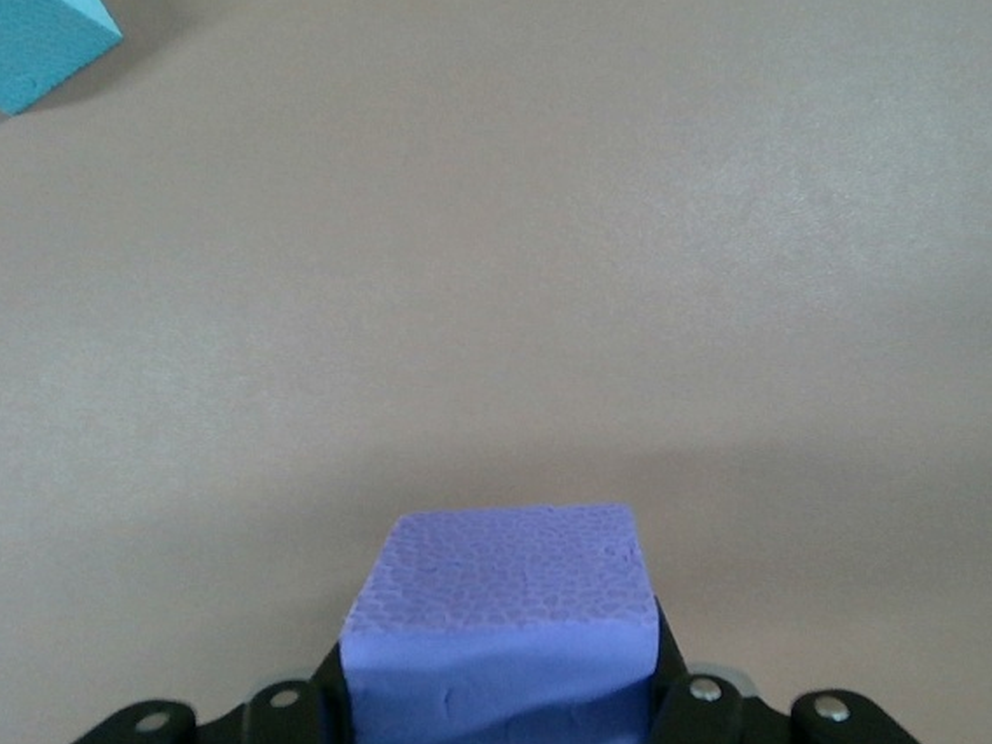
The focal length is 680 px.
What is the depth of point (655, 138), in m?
0.262
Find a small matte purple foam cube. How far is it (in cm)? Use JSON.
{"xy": [502, 634], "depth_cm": 12.4}
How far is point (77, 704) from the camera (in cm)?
29.0
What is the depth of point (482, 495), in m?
0.274
